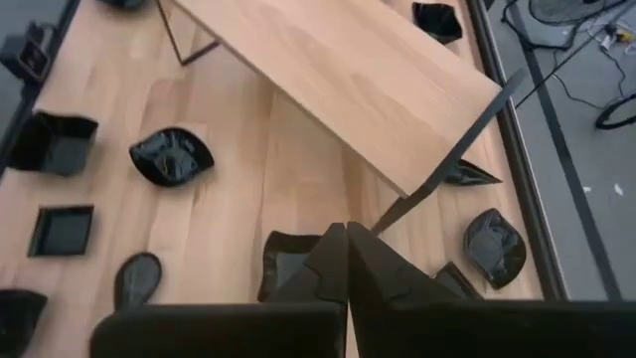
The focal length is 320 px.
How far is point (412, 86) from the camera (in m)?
0.365
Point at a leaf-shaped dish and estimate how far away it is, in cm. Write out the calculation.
Location: (171, 156)
Edges: (143, 174), (199, 139)
Apparent span = √((199 - 143)² + (174 - 139)²) = 66 px
True span ≈ 8.4 cm
Distance = focal length × true span / apparent span = 320 × 8.4 / 66 = 40.7 cm
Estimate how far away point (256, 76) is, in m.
0.522
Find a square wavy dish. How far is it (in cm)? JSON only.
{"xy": [289, 261], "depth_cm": 39.7}
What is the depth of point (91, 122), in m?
0.422
